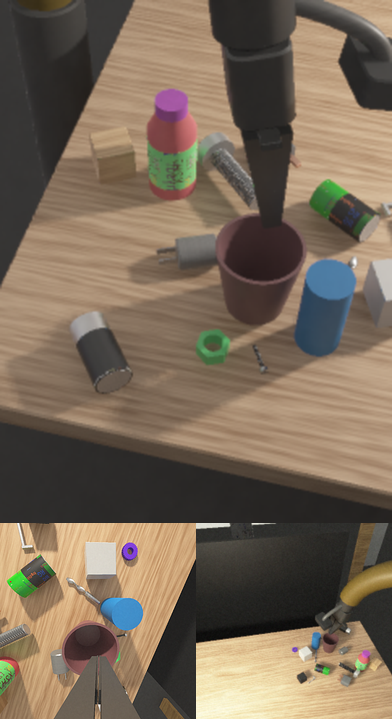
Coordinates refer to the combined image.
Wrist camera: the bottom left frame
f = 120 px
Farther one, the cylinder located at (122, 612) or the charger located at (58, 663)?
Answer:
The farther one is the charger.
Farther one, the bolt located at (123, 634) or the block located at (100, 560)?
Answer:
The farther one is the bolt.
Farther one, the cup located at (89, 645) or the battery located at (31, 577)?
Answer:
The farther one is the cup.
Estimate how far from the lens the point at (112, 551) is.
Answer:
17.3 centimetres.
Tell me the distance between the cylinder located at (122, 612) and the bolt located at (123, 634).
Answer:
Just about 10.2 centimetres.
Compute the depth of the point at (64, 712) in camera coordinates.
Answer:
6.4 centimetres.
